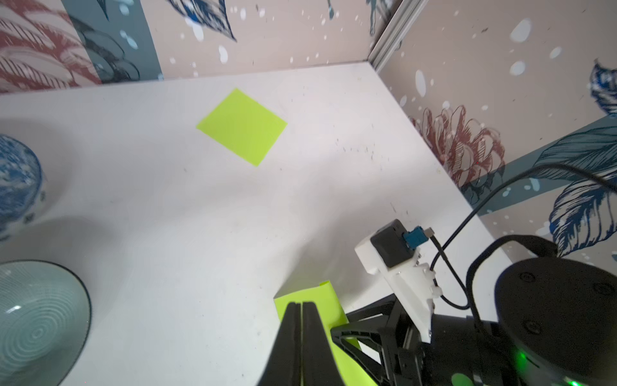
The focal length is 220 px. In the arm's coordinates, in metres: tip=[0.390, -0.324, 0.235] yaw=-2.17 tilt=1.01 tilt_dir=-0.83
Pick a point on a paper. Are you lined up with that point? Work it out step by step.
Paper: at (241, 124)
Going straight down, the gripper lands at: (304, 311)
Error right in the image ≈ -0.045 m
Error up in the image ≈ 0.283 m
Image right, in the arm's axes = (cos(yaw), sin(yaw)) = (cos(-2.17), sin(-2.17)) = (-0.564, -0.826)
Image up, in the arm's axes = (-sin(yaw), cos(yaw)) = (0.826, -0.564)
Move = error right * image right + error up * image up = -0.045 * (-0.564, -0.826) + 0.283 * (0.826, -0.564) = (0.259, -0.122) m
Target = tip + move = (0.390, -0.324) + (0.259, -0.122) = (0.649, -0.446) m
Length of the move = sqrt(0.259^2 + (-0.122)^2) = 0.286 m
Lined up (within 0.02 m)? 0.286 >= 0.02, so no
